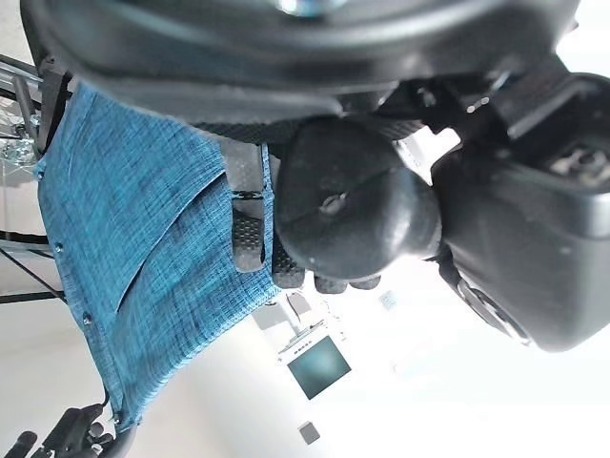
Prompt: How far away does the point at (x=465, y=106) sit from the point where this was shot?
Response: About 0.057m from the camera.

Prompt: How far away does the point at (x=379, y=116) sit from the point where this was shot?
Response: About 0.066m from the camera.

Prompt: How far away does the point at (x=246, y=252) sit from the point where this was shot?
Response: About 0.131m from the camera.

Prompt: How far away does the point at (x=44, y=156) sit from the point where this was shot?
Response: About 0.474m from the camera.

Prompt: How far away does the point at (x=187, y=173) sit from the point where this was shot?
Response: About 0.273m from the camera.

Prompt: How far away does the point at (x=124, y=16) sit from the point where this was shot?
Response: About 0.040m from the camera.

